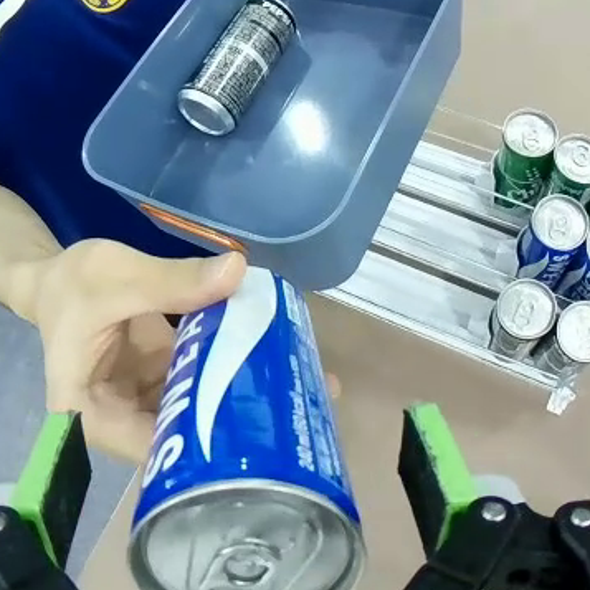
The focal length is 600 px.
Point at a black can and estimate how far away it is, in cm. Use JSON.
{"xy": [237, 65], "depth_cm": 44.2}
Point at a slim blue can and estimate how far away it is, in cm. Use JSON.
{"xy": [557, 230], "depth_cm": 45.3}
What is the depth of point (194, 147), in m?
0.48
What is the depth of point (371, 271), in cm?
62.7
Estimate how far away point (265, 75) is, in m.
0.47
